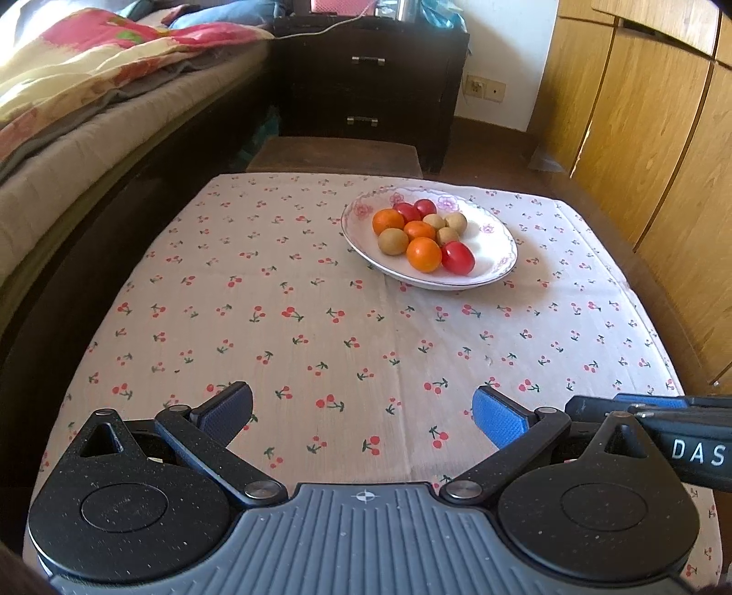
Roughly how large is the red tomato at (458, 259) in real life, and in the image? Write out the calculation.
True span ≈ 3.2 cm
Endpoints: (458, 241), (458, 274)
Span in pixels = 274 - 241 = 33 px
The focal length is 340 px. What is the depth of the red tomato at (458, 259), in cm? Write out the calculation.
Distance = focal length × true span / span in pixels = 340 × 3.2 / 33 = 33.0 cm
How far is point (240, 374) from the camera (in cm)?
24.0
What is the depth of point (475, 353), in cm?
27.6
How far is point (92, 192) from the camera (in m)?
0.267
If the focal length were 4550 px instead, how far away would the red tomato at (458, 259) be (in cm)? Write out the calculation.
Distance = focal length × true span / span in pixels = 4550 × 3.2 / 33 = 441.2 cm
